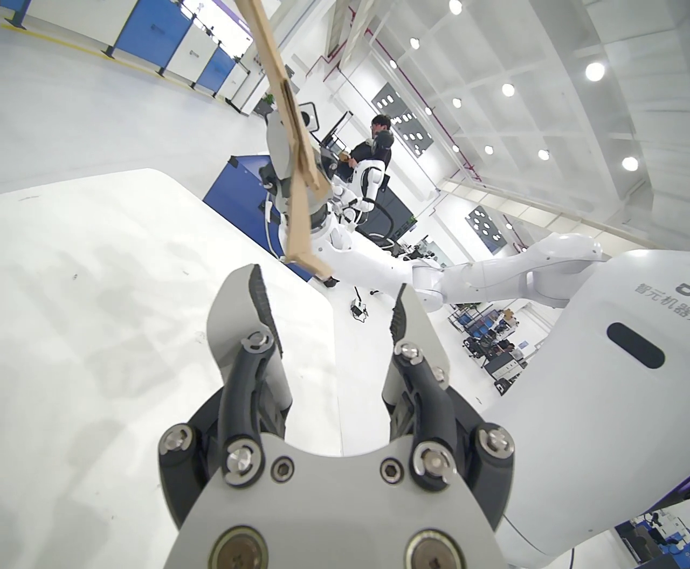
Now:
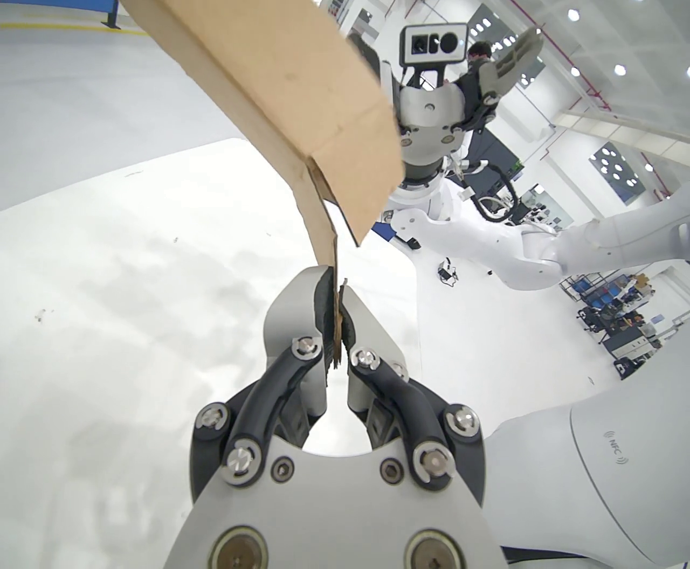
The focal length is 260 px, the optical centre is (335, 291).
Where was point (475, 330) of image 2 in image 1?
[384, 361]
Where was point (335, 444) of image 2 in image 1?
hidden
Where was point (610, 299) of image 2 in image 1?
[486, 330]
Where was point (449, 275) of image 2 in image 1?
[361, 311]
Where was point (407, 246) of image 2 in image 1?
[323, 284]
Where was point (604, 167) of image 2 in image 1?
[476, 224]
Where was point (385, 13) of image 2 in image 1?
[306, 73]
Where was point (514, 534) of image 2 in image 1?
hidden
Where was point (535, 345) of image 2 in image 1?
hidden
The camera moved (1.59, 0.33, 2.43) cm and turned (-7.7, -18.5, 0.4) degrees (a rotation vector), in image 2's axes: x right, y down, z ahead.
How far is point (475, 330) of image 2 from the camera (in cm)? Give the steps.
In image 1: (384, 361)
Lens distortion: small
Corrected for the turn = (384, 361) rotated by (7.7, 18.5, -0.4) degrees = (478, 330)
Parallax in x = 478 - 475 = 3 px, too small to triangulate
Depth ≈ 251.1 cm
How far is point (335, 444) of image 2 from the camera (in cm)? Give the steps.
In image 1: hidden, so can't triangulate
Depth ≈ 30.3 cm
